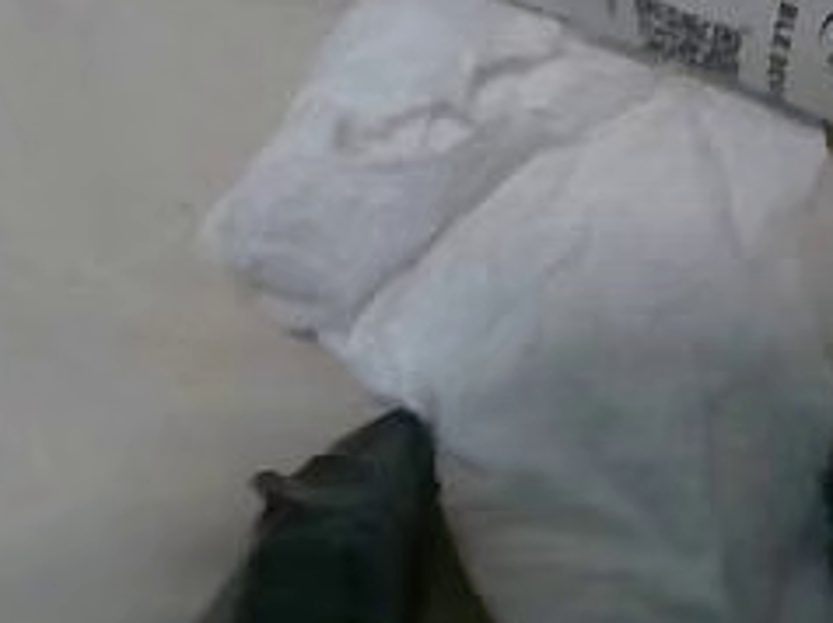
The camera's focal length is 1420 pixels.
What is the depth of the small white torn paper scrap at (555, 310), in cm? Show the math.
True size: about 4.2 cm
Edges: (280, 319), (805, 302)
Size in the image = sqrt((805 - 280)^2 + (319 - 302)^2) = 525 px
Distance = focal length * true size / size in the image = 1420 * 4.2 / 525 = 11.4 cm
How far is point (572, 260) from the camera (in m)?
0.110
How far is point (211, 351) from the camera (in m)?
0.116
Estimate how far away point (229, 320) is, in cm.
11.7
